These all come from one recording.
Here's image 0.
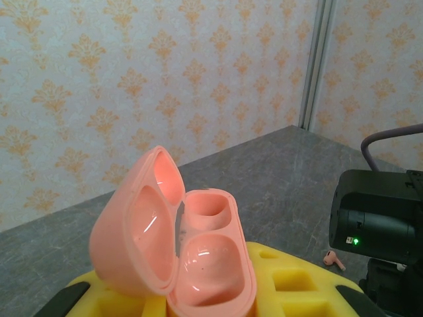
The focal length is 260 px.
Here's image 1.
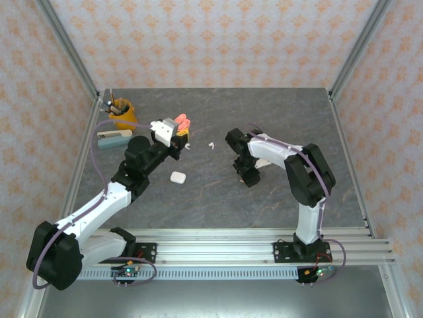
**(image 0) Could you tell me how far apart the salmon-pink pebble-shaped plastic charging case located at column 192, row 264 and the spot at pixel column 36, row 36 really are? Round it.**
I get 46 centimetres.

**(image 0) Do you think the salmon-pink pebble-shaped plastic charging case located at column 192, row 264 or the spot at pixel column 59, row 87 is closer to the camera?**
Should be the salmon-pink pebble-shaped plastic charging case located at column 192, row 264.

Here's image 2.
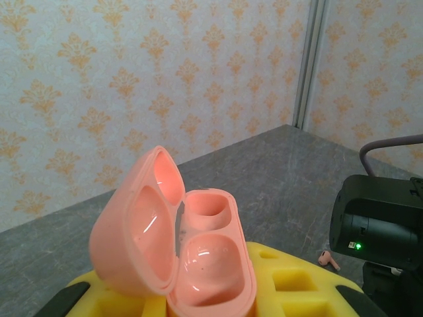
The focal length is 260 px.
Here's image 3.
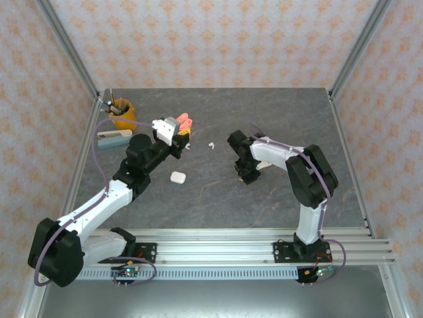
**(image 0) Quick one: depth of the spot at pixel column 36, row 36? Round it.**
Close to 39 centimetres.

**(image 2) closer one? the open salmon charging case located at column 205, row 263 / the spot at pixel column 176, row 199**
the open salmon charging case located at column 205, row 263

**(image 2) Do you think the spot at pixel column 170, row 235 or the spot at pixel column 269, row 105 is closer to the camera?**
Pretty sure it's the spot at pixel column 170, row 235.

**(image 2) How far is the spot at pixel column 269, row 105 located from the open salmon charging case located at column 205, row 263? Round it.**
Around 75 centimetres.

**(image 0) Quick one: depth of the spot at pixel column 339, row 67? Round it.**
About 74 centimetres from the camera.

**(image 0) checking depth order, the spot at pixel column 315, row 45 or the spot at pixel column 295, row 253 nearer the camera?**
The spot at pixel column 295, row 253 is closer.

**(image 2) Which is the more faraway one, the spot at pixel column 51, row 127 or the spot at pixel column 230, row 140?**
The spot at pixel column 230, row 140 lies farther out.

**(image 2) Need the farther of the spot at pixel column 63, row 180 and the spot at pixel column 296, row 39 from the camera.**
The spot at pixel column 296, row 39, it's more distant.

